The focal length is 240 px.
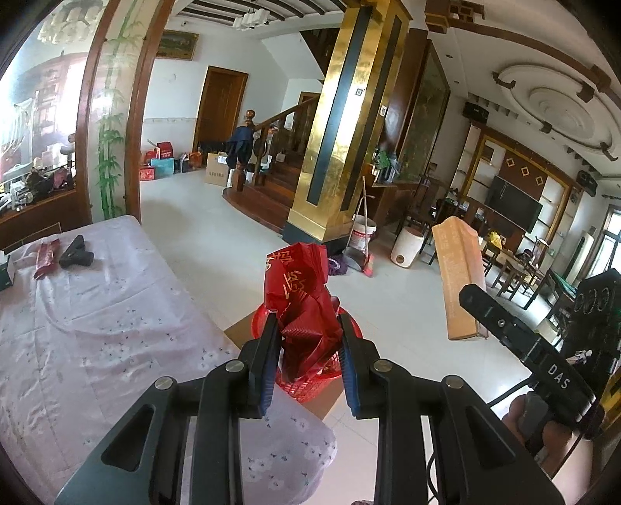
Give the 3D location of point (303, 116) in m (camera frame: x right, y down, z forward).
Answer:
(-0.084, -2.099, 3.114)

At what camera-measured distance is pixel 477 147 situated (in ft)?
11.832

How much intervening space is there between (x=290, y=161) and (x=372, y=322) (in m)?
2.520

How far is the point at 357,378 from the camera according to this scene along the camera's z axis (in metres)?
0.072

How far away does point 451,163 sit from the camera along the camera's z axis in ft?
13.522

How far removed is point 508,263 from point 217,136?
5.768 metres

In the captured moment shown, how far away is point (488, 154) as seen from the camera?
11.595 ft

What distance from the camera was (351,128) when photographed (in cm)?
162.0

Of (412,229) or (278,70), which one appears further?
(278,70)

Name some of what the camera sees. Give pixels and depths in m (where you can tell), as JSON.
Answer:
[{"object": "red trash basket", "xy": [311, 382]}, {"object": "dark red packet", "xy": [46, 253]}, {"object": "crumpled red wrapper", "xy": [300, 298], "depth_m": 0.114}, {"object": "pale flowered cloth", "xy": [98, 329]}]

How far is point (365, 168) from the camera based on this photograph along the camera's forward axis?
2017 millimetres

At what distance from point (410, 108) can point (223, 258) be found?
2723 millimetres

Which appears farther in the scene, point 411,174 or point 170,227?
point 411,174

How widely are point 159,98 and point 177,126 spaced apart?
0.715m

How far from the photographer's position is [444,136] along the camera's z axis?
395.4 cm

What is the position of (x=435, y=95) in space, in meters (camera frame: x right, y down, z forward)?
(2.188, -2.808, 2.984)

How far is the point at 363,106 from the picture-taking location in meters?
1.521

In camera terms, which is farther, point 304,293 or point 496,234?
point 496,234
